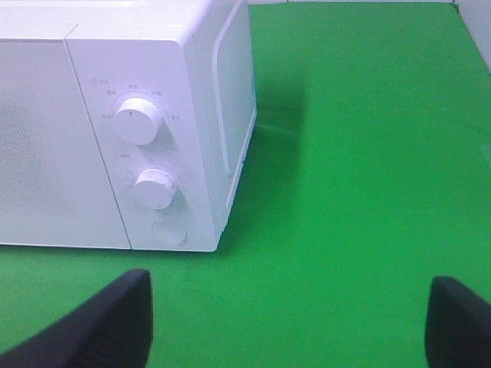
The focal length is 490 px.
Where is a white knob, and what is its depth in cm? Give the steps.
Location: (138, 118)
Endpoints: (126, 141), (147, 100)
Size in the image = √((147 − 126)² + (141 − 100)²) = 46 px
True size ≈ 4.0 cm
Depth = focal length × true size ÷ size in the image = 490 × 4.0 ÷ 46 = 42.6 cm
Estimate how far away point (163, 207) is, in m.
0.459
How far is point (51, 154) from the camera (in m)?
0.453
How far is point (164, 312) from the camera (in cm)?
48.2
